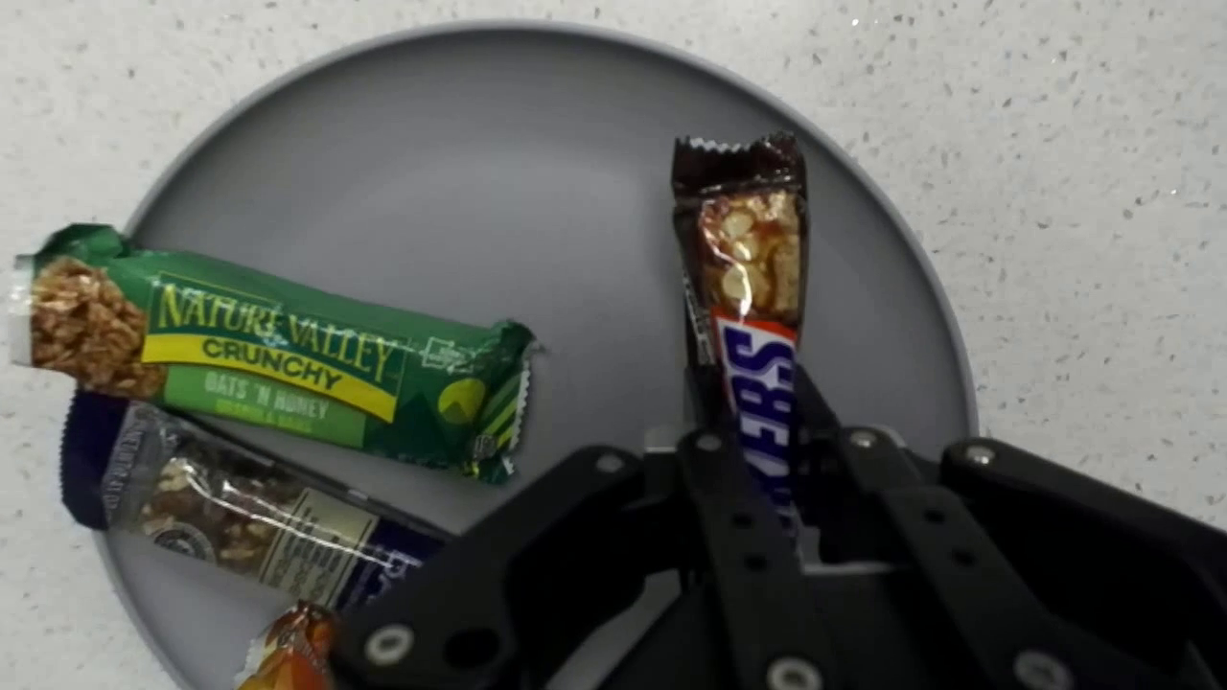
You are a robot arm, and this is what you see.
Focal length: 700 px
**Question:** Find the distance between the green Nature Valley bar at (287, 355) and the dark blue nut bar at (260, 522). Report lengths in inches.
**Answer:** ~2.2 in

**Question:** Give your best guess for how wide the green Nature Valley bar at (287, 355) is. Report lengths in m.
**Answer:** ~0.040 m

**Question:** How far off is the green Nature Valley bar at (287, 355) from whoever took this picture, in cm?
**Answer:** ~18.2 cm

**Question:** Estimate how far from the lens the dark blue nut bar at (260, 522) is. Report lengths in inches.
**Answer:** ~8.0 in

